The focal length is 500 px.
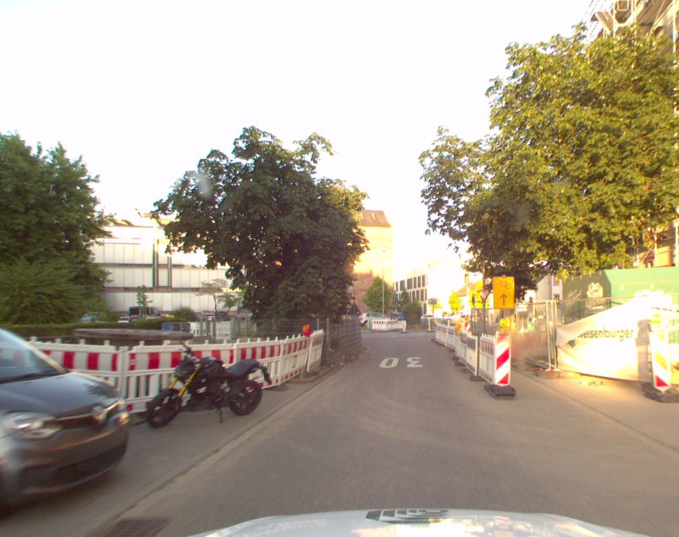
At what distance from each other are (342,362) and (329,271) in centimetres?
331

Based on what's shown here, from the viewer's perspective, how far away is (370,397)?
9.73 m

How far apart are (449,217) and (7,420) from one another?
1371 centimetres

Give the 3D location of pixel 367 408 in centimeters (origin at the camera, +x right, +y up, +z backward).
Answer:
(52, -240, -854)

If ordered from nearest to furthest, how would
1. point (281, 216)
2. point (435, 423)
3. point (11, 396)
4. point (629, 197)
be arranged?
point (11, 396) → point (435, 423) → point (629, 197) → point (281, 216)

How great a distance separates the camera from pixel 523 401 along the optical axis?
866 cm

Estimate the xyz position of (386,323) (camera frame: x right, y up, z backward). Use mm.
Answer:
(4980, -5438, -49166)

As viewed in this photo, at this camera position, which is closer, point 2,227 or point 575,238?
point 575,238

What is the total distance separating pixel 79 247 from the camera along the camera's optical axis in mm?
30863

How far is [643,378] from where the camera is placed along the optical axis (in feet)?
31.4

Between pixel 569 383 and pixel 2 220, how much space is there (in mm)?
28061

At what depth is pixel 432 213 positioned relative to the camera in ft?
56.7

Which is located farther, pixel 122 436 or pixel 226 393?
pixel 226 393

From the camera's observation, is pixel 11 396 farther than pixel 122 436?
No

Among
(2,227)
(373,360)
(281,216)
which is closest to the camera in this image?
(281,216)

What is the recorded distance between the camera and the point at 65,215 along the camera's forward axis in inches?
1148

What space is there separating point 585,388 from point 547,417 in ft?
11.7

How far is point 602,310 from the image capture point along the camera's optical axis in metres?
10.8

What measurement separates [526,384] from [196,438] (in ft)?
25.0

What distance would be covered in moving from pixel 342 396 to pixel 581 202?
38.0ft

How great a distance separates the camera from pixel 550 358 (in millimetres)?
15647

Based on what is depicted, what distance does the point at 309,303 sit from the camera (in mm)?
16179

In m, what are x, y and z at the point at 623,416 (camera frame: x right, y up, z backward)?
(4.37, -2.24, -7.08)
